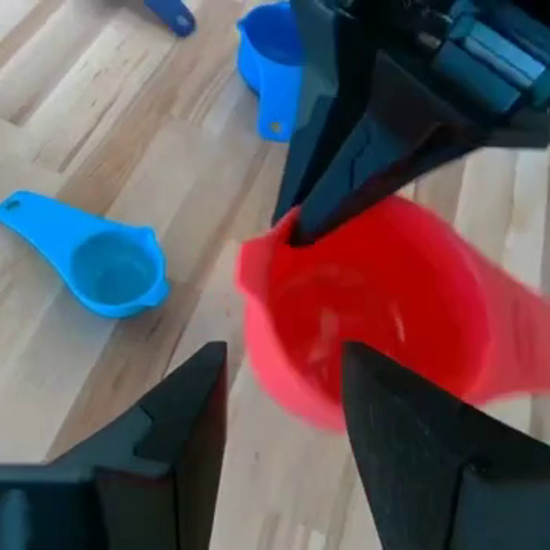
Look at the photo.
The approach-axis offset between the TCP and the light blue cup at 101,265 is 22cm.
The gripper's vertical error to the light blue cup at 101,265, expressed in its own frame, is 5cm down.
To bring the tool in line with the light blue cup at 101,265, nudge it left.
